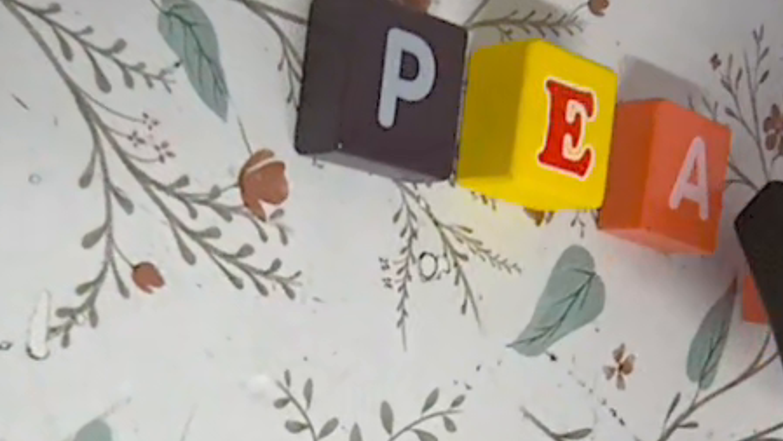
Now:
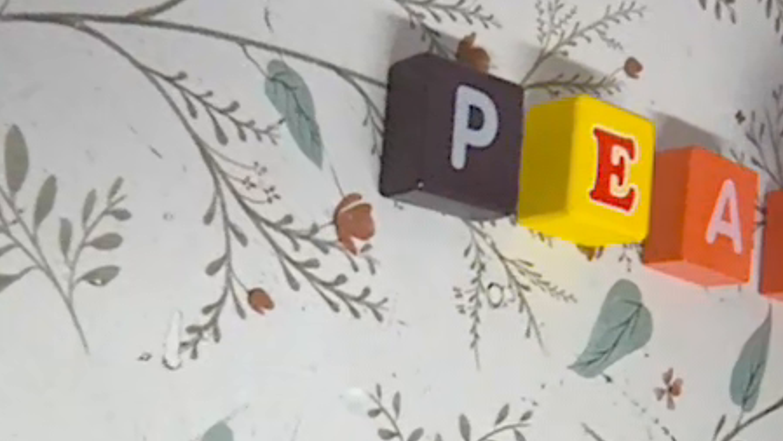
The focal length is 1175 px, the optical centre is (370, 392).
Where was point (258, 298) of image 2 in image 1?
[146, 275]
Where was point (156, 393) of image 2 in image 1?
[17, 387]
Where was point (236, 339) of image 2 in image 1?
[117, 322]
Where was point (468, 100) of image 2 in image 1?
[401, 45]
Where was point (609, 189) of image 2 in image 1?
[561, 150]
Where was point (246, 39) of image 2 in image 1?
out of view
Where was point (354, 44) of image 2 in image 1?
out of view
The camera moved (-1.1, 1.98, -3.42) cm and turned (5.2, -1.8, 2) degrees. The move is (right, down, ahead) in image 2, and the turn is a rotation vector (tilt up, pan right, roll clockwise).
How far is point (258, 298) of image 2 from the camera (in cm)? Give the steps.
Match in image 1: (146, 275)
Lens distortion: small
Without the rotation = (146, 275) rotated by (-5.2, 1.8, -2) degrees = (183, 390)
Parallax in y = 390 - 298 = 92 px
Pixels from centre = 390 - 392 = -2 px
Depth = (focal length * move down - pixels from centre * move ahead) / parallax = (1175 * 1.98 - (-2) * (-3.42)) / 92 = (2326.5 - 6.84) / 92 = 2319.66 / 92 = 25.2 cm
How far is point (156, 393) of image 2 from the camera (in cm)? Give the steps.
Match in image 1: (17, 387)
Lens distortion: small
Without the rotation = (17, 387) rotated by (-5.2, 1.8, -2) degrees = (57, 505)
Parallax in y = 505 - 393 = 112 px
Pixels from centre = 505 - 392 = 113 px
Depth = (focal length * move down - pixels from centre * move ahead) / parallax = (1175 * 1.98 - 113 * (-3.42)) / 112 = (2326.5 - (-386.46)) / 112 = 2712.96 / 112 = 24.2 cm
